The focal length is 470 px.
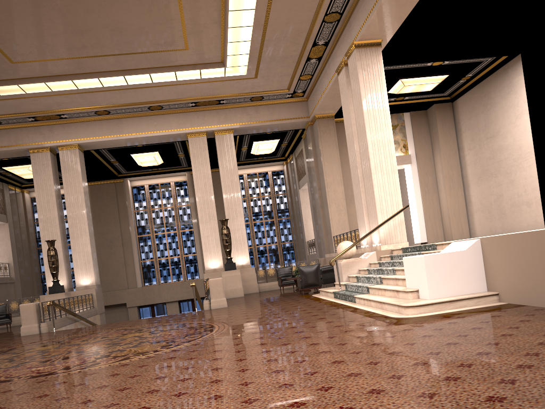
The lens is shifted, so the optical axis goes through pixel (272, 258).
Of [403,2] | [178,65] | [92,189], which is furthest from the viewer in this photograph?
[92,189]

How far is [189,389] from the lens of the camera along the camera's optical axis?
4.08 meters

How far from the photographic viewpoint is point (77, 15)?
11.1 meters

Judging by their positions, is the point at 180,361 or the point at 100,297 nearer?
the point at 180,361

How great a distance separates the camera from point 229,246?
54.4 feet

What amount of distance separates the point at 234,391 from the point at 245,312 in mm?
6685

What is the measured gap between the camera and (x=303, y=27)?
12867 millimetres

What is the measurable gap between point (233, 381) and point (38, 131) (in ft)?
53.8

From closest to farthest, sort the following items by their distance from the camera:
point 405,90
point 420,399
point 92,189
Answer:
point 420,399 → point 405,90 → point 92,189

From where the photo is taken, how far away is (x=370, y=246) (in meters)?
13.0

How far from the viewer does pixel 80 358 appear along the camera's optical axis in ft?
22.4

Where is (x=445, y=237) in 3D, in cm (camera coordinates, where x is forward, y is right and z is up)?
(1885, 694, 85)

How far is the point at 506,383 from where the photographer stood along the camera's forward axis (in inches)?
122

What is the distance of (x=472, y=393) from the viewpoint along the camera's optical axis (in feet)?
9.80

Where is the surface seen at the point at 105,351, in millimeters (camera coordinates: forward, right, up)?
(7243, -2577, -1433)

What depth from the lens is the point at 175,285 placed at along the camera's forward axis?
24.0 m

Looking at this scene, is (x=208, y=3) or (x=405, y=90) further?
(x=405, y=90)

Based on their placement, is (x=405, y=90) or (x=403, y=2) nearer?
(x=403, y=2)

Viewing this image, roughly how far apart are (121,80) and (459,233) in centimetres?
1334

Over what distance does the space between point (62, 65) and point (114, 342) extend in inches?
367

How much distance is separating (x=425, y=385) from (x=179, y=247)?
74.0 feet

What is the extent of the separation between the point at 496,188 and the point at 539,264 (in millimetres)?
11654

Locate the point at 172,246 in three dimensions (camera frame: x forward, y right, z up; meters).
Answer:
(24.98, -5.32, 0.64)
